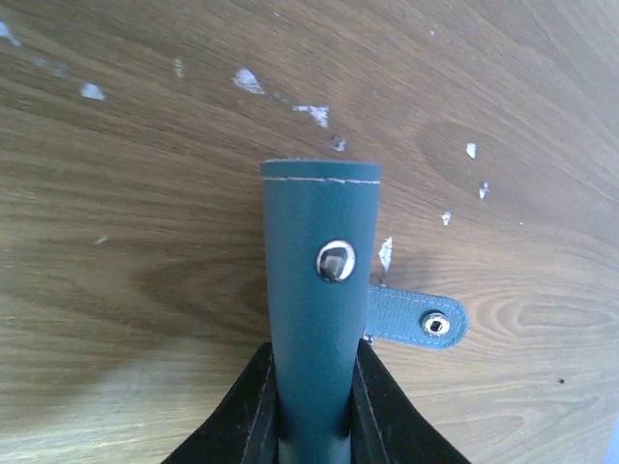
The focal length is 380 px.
Ranking the spot at column 583, row 395 and the spot at column 266, row 349 by depth, the farther comes out as the spot at column 583, row 395.
The card holder at column 319, row 280 appears at a camera distance of 2.4 inches.
The camera sees the spot at column 72, row 97 at a depth of 3.3 inches.
How much farther the spot at column 525, row 418 is than the spot at column 288, row 256 from the camera: 7.5 inches.
Relative to the camera, the spot at column 170, row 108 sits at a depth of 3.7 inches.
Measured from the camera, the spot at column 222, row 100 is 4.0 inches away.
